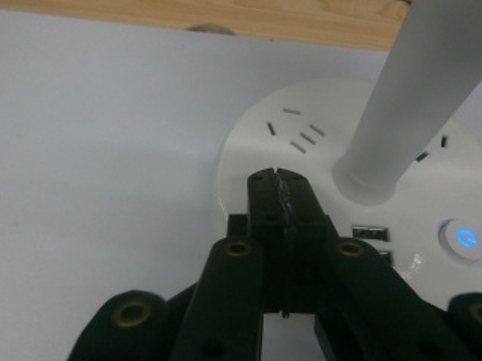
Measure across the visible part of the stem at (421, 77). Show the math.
True span ≈ 2.2 cm
Edges: (390, 52), (458, 107)
Span in the image = √((458 − 390)² + (107 − 52)²) = 87 px
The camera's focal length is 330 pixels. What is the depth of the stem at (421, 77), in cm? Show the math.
Distance = focal length × true span ÷ span in the image = 330 × 2.2 ÷ 87 = 8.3 cm
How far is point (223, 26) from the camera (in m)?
0.26
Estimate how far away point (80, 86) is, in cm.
19.4
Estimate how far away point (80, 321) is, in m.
0.13
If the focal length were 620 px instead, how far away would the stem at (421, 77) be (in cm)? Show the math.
Distance = focal length × true span ÷ span in the image = 620 × 2.2 ÷ 87 = 15.7 cm
